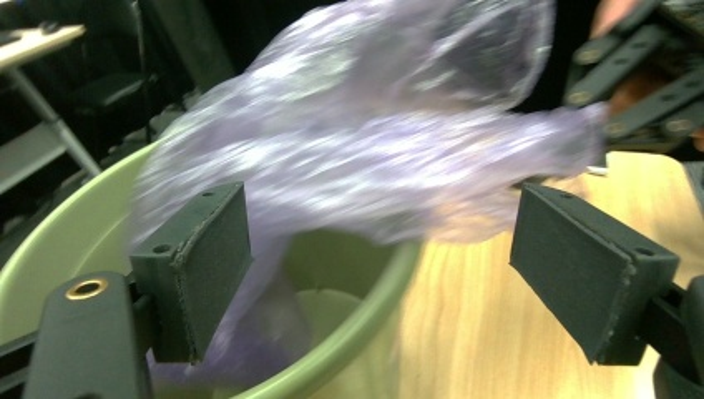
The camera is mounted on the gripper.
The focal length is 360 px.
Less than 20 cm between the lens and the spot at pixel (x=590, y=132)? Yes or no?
yes
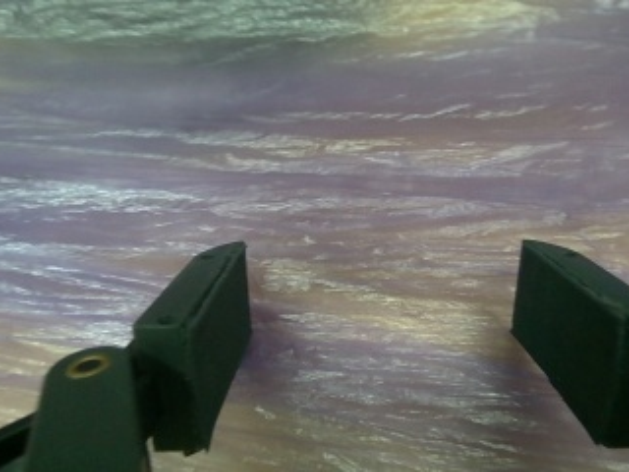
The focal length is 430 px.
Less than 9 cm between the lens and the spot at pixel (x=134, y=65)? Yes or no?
no
